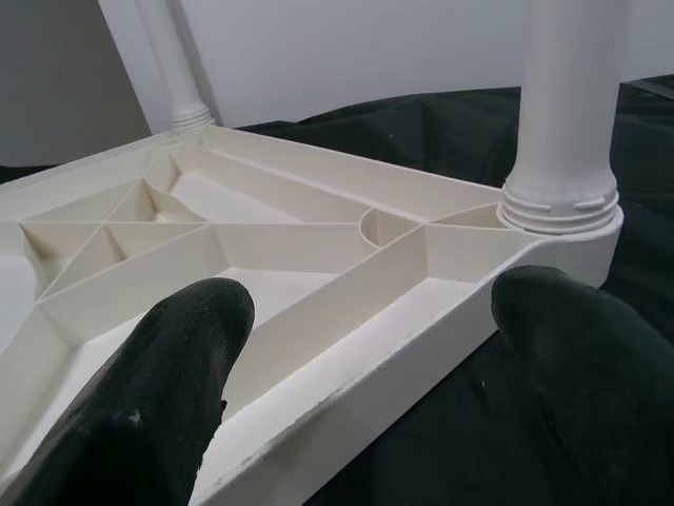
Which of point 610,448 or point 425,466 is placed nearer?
point 610,448

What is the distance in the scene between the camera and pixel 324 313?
0.595ft

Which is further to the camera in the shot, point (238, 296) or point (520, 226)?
point (520, 226)

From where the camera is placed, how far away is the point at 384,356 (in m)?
0.133

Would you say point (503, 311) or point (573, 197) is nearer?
point (503, 311)

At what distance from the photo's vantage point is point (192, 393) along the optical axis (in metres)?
0.067

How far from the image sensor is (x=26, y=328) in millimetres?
195

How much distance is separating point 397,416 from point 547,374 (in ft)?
0.266

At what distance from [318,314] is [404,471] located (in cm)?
6.8

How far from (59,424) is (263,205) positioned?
0.296 m

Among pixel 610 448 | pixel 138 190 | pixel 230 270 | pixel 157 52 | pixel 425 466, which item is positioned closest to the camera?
pixel 610 448

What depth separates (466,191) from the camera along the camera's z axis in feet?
0.733

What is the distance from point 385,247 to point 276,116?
37.2cm

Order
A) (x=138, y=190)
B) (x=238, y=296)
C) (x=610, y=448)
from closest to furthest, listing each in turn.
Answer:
(x=610, y=448) < (x=238, y=296) < (x=138, y=190)

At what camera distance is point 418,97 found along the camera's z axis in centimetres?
45.4

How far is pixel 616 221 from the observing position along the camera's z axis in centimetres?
17.0

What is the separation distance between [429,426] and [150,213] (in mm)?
298

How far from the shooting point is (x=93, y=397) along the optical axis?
5.9 centimetres

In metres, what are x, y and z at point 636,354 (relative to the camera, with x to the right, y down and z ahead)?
(0.045, 0.016, 0.064)

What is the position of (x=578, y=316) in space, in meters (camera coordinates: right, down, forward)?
(0.043, 0.012, 0.075)

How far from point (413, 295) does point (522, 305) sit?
0.118m

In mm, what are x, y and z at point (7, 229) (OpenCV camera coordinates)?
(-238, -14, 306)

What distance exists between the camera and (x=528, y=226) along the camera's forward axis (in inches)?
7.15
